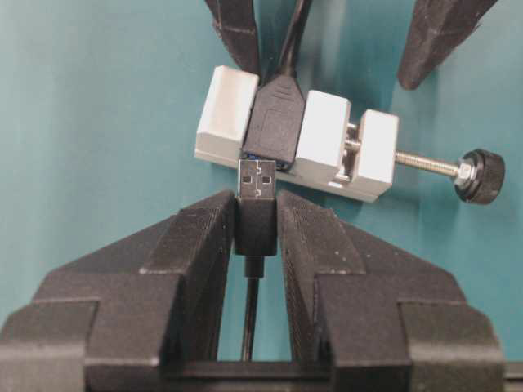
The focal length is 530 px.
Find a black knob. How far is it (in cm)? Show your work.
Position in the image: (482, 189)
Endpoints: (474, 202), (488, 151)
Size in pixels = sqrt((488 - 474)^2 + (202 - 151)^2) = 53 px
Physical size: about 1.7 cm
Distance = focal length * physical size / size in pixels = 530 * 1.7 / 53 = 17.0 cm
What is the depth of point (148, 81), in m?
0.187
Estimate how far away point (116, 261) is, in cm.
8.8
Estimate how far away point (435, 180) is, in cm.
19.5
